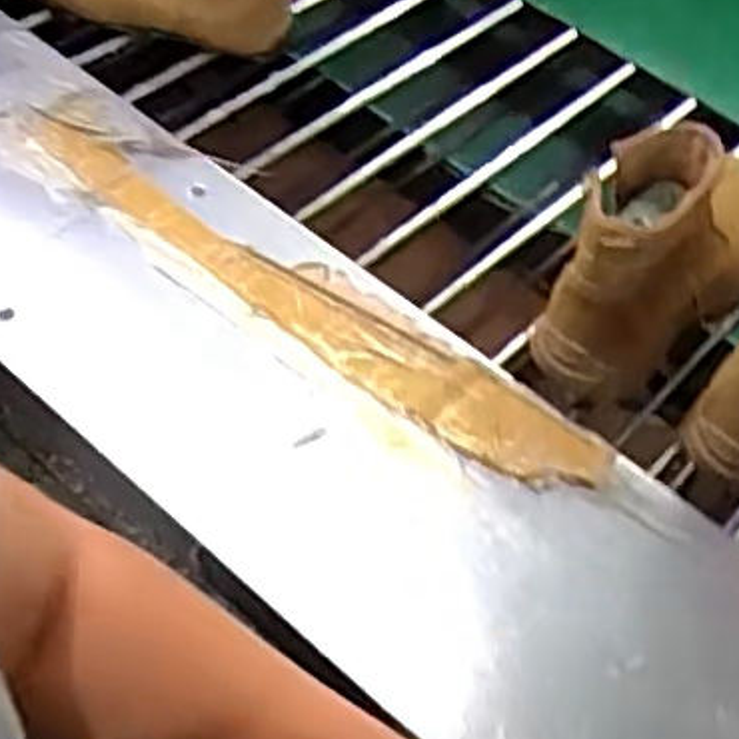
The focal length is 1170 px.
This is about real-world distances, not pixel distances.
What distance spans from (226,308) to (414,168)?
751mm

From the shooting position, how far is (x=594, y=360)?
82.4cm

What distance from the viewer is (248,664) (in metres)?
0.543

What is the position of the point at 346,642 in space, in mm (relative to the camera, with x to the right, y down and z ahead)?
(-13, 163, 711)

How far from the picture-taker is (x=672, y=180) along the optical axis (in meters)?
0.810

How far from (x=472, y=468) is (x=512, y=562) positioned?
0.074 meters

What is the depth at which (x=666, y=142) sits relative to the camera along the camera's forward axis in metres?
0.787

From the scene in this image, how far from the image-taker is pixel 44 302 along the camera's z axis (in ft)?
2.819

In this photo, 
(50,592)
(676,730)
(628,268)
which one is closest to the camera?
(50,592)

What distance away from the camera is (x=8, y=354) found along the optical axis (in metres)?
0.824

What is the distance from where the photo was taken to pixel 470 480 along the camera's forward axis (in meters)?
0.780

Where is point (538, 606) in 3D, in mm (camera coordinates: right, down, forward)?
(104, 146, 726)

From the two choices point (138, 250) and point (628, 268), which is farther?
point (138, 250)

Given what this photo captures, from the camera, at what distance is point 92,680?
0.521m

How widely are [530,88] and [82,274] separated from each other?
579 millimetres

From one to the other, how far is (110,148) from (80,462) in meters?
0.290

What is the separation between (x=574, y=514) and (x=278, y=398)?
0.215m

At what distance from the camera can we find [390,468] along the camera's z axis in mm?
782

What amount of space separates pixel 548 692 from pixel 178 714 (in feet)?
0.848

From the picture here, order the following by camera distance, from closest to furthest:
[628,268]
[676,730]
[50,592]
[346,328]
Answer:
[50,592] < [676,730] < [628,268] < [346,328]

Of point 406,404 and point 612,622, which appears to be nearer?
point 612,622

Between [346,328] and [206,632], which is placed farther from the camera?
[346,328]

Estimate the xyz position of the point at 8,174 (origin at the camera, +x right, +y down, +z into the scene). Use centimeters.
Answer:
(-28.3, -15.4, 93.2)
